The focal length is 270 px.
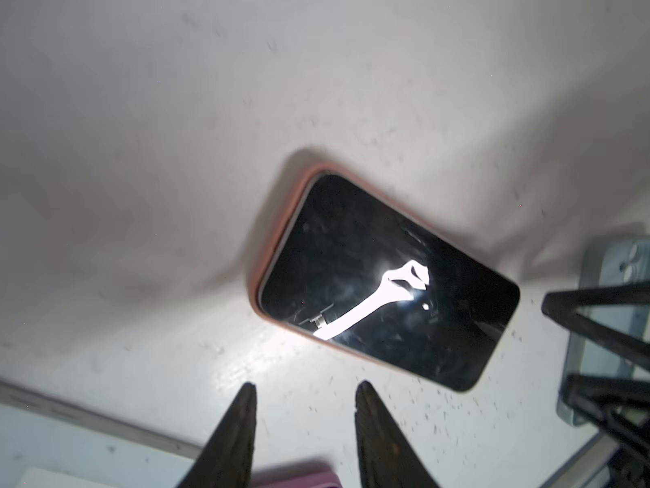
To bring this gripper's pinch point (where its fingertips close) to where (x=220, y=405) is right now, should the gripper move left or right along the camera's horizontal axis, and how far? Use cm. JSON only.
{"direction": "left", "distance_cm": 4.6}

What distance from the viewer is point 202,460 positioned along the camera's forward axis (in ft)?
0.203

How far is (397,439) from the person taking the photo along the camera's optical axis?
0.071m

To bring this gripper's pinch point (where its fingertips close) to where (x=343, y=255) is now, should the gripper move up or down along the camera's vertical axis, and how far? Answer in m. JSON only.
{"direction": "up", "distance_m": 0.044}

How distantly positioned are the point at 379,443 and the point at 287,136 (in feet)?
0.364

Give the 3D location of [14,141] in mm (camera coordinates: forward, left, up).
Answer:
(90, 112, 34)

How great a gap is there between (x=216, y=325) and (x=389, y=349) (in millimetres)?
91

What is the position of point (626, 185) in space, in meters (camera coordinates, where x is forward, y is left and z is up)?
(0.223, -0.225, 0.041)

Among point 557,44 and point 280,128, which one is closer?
point 280,128

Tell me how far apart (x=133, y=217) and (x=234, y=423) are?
85 millimetres

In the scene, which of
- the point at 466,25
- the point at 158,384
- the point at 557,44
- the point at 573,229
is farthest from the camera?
the point at 573,229

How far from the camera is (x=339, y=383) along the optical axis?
16.3 cm

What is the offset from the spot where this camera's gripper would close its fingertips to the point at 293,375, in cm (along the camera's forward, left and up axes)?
(5.6, 1.0, -1.8)

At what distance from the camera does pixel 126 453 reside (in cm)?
11.9

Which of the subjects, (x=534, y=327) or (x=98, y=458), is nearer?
(x=98, y=458)

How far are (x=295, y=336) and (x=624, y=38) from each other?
10.80 inches

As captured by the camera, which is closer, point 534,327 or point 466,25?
point 466,25

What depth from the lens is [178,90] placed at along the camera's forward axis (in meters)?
0.105

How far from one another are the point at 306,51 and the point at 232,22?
3.2cm

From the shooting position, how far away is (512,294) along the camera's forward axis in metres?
0.174

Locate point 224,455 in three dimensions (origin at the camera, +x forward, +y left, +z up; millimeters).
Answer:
(64, 24, -46)

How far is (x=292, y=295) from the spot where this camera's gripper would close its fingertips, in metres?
0.042

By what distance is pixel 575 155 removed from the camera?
196 millimetres

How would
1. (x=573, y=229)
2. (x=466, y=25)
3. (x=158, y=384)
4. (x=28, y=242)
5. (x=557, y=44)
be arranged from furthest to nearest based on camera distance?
(x=573, y=229)
(x=557, y=44)
(x=466, y=25)
(x=158, y=384)
(x=28, y=242)

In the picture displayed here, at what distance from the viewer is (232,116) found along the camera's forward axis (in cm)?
11.4

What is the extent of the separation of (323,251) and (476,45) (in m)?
0.132

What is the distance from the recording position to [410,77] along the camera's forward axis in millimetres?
139
